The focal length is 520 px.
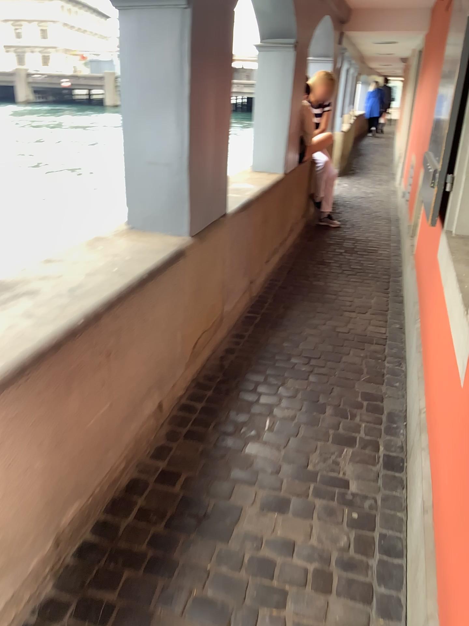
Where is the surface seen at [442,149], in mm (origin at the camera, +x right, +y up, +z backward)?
(883, 664, -2205)

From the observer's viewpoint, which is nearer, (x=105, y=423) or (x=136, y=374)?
(x=105, y=423)

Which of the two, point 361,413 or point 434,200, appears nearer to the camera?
point 434,200

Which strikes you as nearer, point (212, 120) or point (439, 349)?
point (439, 349)

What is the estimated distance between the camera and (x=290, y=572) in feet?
5.03

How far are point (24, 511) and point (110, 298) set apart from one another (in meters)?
0.64

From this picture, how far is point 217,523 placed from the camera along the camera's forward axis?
1692 mm

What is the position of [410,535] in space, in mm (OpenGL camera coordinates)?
(510, -661, -1502)

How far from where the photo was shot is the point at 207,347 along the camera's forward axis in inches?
109

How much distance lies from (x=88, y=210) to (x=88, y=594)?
4.72 feet

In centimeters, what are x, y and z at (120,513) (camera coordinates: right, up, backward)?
(-38, -68, -172)

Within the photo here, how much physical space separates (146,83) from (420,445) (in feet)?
5.58

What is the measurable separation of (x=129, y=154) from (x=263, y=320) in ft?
4.65

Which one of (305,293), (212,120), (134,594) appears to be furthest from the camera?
(305,293)

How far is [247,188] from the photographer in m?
3.51

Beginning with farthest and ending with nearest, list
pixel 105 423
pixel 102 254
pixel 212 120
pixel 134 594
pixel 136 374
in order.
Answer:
pixel 212 120
pixel 102 254
pixel 136 374
pixel 105 423
pixel 134 594

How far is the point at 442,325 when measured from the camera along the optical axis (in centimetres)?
211

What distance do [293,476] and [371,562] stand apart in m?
0.42

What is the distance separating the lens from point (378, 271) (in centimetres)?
420

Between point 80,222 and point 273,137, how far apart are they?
2351 millimetres

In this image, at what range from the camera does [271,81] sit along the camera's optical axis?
12.9ft

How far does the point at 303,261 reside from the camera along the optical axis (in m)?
4.40

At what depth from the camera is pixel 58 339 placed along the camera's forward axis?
1.38 m
